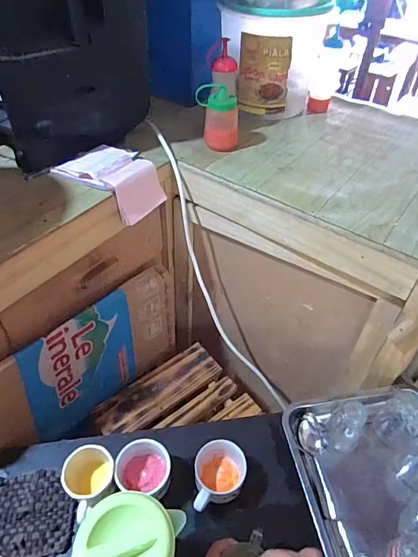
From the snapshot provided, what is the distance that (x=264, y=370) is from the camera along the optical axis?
1.075m

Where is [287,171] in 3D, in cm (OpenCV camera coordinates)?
(16.1, -21.9, 82.7)

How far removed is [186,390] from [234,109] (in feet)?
2.046

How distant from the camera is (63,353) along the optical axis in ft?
2.500

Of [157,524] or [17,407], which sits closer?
[157,524]

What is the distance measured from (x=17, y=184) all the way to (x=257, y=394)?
82.7cm

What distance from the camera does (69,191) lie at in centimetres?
76.8

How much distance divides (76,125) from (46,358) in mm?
446

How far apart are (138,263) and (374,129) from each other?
2.165 feet

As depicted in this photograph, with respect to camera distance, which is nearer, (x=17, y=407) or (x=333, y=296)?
(x=17, y=407)

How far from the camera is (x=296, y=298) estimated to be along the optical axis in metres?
0.897

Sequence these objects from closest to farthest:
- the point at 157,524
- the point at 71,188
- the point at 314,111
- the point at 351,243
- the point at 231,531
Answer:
the point at 157,524 < the point at 231,531 < the point at 351,243 < the point at 71,188 < the point at 314,111

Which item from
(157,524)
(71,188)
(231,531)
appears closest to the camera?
(157,524)

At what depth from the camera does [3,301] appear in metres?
0.666

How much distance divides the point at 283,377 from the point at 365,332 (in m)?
0.317

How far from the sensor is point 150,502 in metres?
0.480

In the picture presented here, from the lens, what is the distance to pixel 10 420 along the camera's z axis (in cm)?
70.3

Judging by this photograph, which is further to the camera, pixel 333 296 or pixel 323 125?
pixel 323 125

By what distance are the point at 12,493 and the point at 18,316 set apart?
11.24 inches

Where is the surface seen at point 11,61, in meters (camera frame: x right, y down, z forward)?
(-0.322, -0.354, 0.660)

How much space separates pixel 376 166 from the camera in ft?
2.781

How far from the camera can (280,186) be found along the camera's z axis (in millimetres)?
785

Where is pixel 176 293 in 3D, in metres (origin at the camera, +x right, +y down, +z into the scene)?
(-0.089, 0.041, 1.100)
